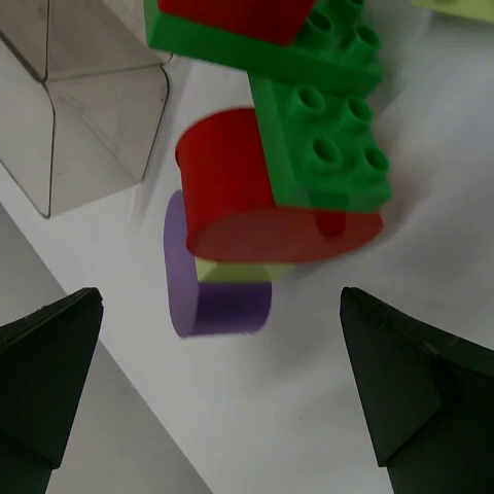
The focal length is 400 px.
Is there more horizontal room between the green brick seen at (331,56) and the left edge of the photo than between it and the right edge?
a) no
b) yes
b
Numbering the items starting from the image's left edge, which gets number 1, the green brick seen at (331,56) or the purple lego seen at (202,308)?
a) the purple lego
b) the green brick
a
